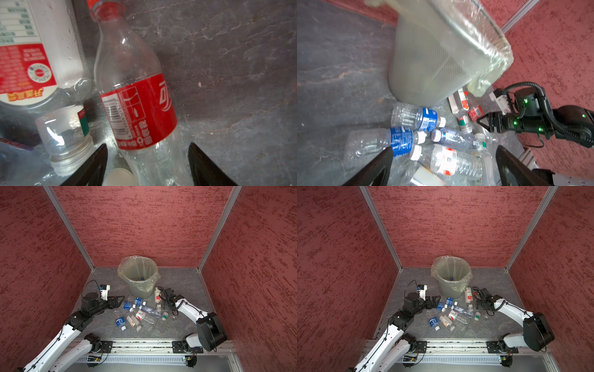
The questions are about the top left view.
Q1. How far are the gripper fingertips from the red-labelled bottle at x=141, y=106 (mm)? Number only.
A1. 45

